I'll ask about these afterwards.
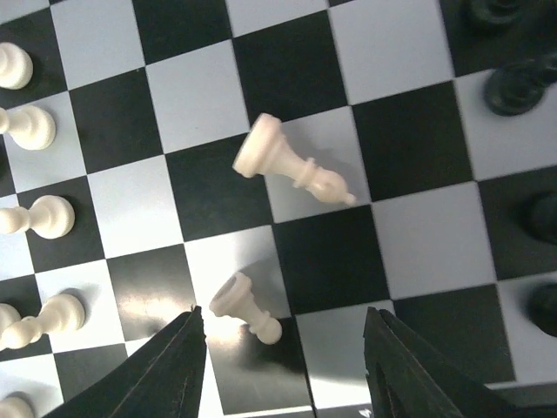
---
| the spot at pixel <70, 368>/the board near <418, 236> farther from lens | spot at pixel <70, 368> |
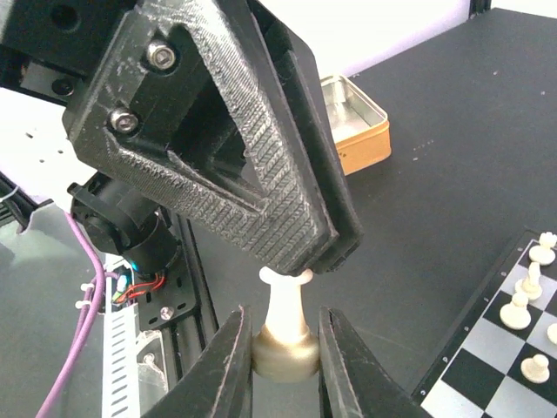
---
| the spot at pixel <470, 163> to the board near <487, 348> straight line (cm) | 24 |
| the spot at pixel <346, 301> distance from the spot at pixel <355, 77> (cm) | 47 |
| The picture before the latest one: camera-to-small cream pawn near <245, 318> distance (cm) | 11 |
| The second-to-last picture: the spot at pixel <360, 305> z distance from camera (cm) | 11 |
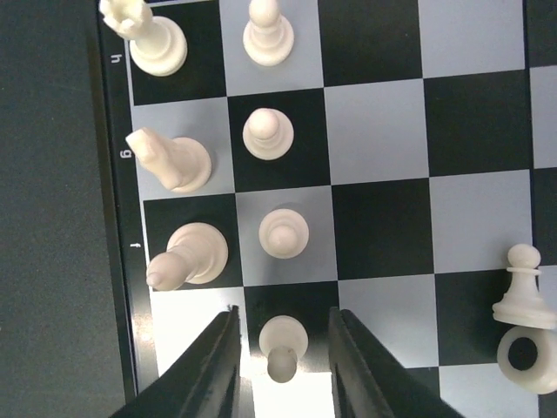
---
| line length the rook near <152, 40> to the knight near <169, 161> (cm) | 4 |
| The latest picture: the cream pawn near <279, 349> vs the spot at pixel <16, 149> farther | spot at pixel <16, 149> |
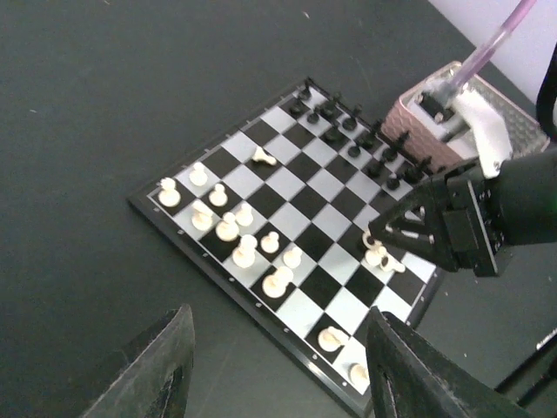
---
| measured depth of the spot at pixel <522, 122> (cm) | 48 |
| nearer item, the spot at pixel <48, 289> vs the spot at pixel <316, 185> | spot at pixel <48, 289> |
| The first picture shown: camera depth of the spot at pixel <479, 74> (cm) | 10 |
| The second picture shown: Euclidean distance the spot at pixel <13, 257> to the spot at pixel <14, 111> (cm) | 37 |
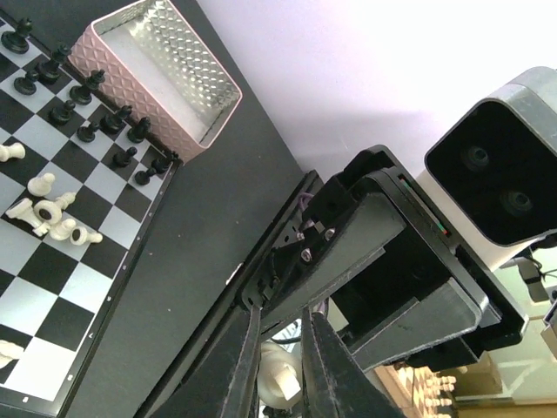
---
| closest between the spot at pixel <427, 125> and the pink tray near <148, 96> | pink tray near <148, 96> |
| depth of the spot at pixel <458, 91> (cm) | 58 |
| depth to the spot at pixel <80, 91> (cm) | 32 |
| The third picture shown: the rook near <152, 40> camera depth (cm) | 10 |
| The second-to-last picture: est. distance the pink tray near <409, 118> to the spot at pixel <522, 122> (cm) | 20 |
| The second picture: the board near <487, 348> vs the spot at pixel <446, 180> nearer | board near <487, 348> |
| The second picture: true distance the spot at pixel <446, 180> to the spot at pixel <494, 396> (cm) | 24 |
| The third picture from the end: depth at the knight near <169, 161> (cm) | 9 |
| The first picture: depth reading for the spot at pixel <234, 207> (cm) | 11 |
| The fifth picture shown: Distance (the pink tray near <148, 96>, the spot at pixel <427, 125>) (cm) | 49 |
